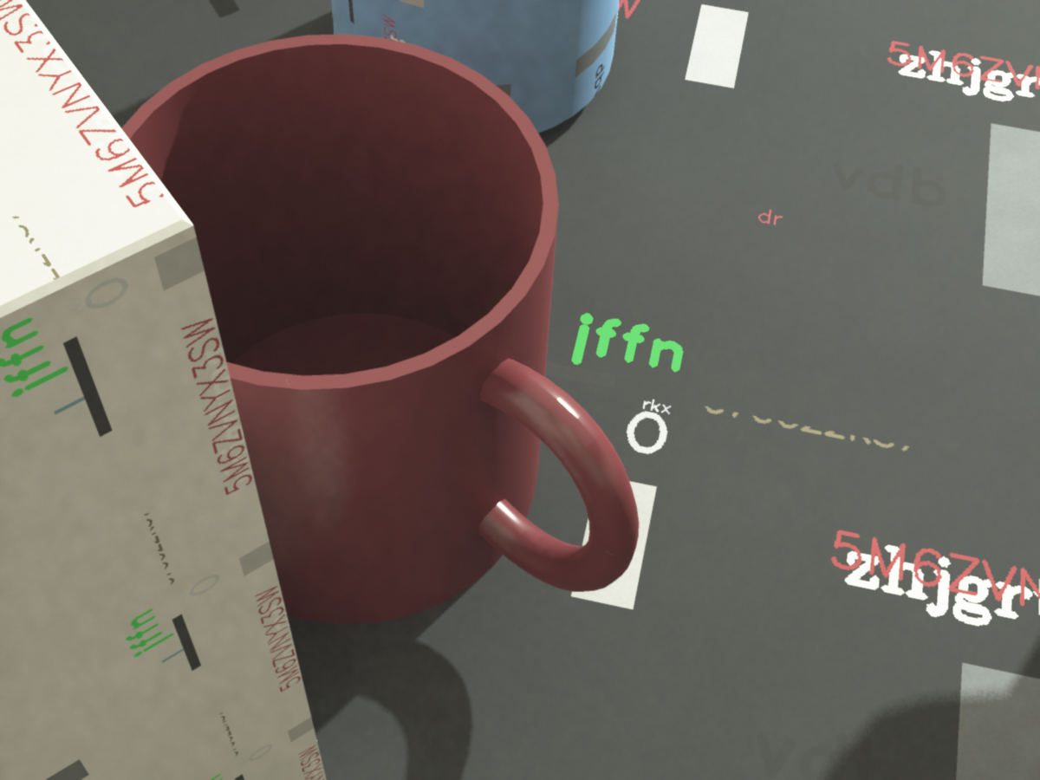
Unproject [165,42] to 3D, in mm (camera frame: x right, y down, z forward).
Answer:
(-109, -107, 449)

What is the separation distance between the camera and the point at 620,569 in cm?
29.9

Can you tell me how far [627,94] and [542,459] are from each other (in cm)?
13.2

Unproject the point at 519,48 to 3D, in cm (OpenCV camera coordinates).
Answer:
(0.0, -9.2, 39.4)

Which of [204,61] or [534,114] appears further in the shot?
[204,61]

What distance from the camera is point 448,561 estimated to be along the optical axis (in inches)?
13.06

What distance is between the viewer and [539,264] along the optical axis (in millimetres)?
278

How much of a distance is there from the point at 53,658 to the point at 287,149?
0.520 ft

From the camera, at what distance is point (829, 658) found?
13.47 inches

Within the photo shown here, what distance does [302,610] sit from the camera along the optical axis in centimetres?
33.9

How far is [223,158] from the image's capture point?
1.066 feet

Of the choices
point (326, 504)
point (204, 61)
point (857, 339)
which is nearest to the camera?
point (326, 504)

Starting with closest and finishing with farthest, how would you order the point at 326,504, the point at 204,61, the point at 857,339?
the point at 326,504 < the point at 857,339 < the point at 204,61

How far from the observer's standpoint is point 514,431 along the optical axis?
31.2 centimetres

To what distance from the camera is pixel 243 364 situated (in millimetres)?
379

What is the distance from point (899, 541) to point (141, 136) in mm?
202

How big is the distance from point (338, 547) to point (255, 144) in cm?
9.2

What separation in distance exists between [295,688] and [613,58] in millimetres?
254

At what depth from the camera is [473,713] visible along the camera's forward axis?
1.089 ft

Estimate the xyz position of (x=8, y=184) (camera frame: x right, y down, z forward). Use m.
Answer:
(-0.056, -0.022, 0.160)

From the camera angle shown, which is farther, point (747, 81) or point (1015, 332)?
point (747, 81)

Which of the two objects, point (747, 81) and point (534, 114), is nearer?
point (534, 114)
